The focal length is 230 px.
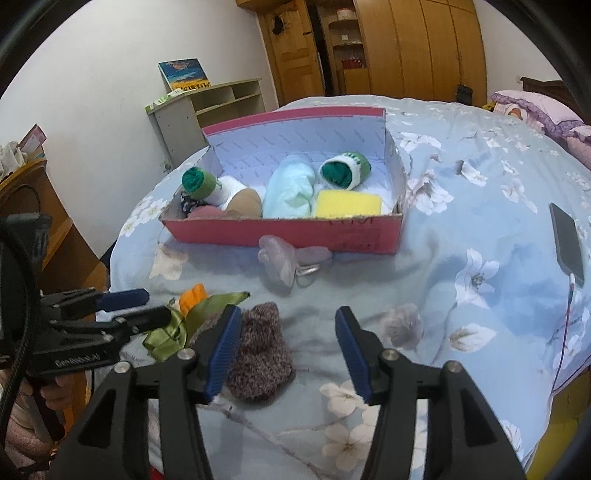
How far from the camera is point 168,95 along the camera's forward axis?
1144 mm

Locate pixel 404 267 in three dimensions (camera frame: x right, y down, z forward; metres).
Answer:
(0.107, 0.014, 0.183)

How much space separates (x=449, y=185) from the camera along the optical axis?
0.750ft

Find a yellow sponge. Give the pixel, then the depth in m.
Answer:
(349, 203), 0.218 m

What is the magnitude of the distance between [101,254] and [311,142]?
4.744 feet

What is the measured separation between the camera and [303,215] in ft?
0.772

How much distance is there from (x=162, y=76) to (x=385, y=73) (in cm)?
243.6

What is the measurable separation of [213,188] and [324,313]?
0.195m

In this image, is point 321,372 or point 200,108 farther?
point 200,108

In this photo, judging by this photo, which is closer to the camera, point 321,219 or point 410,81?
point 321,219

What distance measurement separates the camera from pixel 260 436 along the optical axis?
0.118 metres

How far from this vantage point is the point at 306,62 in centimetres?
231.8

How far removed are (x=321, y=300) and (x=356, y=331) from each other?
102mm

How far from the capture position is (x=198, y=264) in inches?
9.92

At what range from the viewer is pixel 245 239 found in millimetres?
237

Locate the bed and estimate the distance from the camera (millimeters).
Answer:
[461, 221], 191 millimeters

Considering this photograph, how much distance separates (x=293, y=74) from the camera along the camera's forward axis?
258.3 cm

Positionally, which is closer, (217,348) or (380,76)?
(217,348)

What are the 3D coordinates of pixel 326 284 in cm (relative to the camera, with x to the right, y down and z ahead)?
(3.7, 3.0, 20.0)
